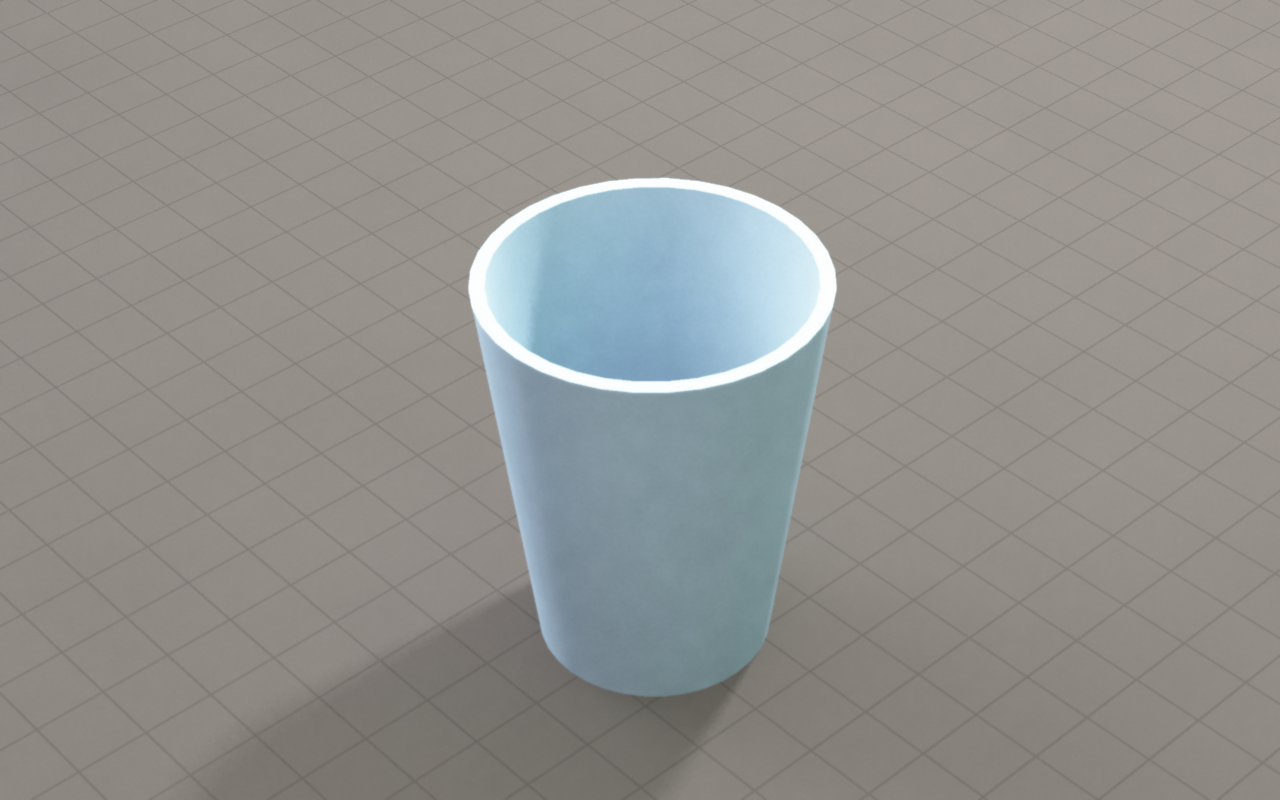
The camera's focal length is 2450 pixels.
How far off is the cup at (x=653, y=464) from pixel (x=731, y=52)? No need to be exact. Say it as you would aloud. two hundred ninety-one millimetres
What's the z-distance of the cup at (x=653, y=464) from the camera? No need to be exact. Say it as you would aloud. four hundred seventy-six millimetres
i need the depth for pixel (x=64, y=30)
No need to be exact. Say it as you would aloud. seven hundred fifty-five millimetres
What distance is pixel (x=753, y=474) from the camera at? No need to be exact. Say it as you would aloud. four hundred eighty-seven millimetres
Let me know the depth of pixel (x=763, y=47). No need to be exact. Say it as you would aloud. seven hundred forty-three millimetres
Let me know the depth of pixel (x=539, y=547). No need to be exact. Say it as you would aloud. five hundred eleven millimetres
